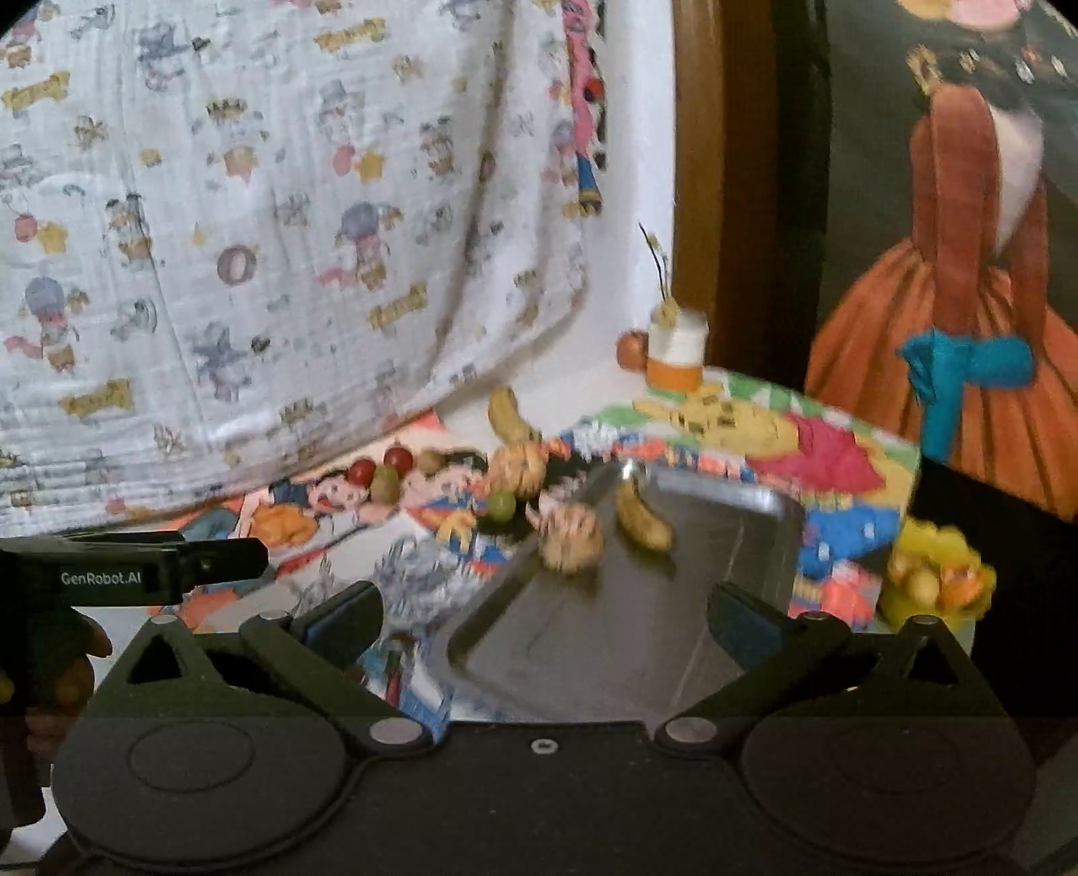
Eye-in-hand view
Suppose the netted tan fruit seen at <571, 535> and the reddish fruit seen at <632, 351> traded spots. Would the netted tan fruit seen at <571, 535> then be nearer the camera than the reddish fruit seen at <632, 351>?
no

Tapping the patterned cloth seen at <269, 236> on its left edge sends it which way, toward the centre or away from the centre of the image?
toward the centre

Imagine arms parked at each side of the frame. Which arm, left or right, would need to stretch more to reach the metal tray seen at <728, 539>?
left

Going by the picture, should the metal tray seen at <728, 539> be shifted right or left to make it more off-centre?
right

